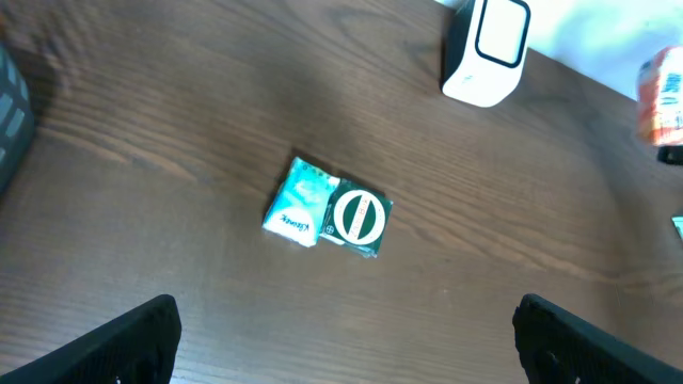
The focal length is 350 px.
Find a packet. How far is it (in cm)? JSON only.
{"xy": [295, 217], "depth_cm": 32.7}
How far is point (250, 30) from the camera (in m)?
0.389
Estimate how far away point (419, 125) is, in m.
0.441
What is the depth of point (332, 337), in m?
0.344
